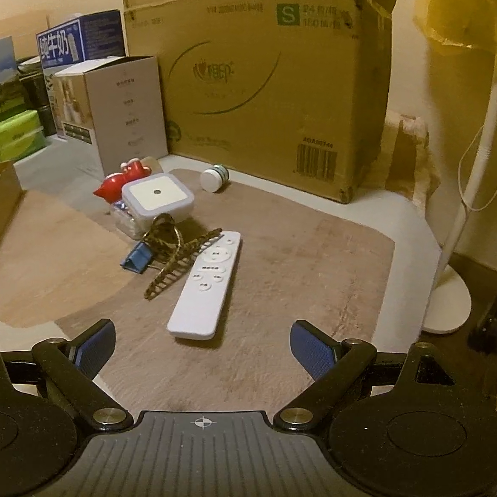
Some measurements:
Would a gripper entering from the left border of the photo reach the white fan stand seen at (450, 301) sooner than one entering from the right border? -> No
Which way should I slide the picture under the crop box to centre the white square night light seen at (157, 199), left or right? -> Right
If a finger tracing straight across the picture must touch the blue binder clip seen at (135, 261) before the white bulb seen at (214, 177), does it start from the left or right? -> Left
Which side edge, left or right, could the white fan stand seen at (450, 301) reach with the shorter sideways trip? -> Right
